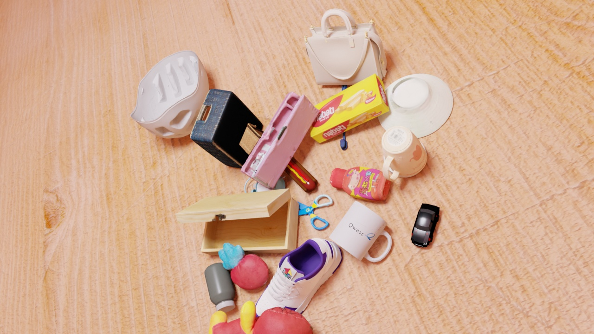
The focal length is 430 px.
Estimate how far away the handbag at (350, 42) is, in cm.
104.1
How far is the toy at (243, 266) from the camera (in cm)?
99.0
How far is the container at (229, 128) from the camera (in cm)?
110.5
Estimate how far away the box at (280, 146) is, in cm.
101.3
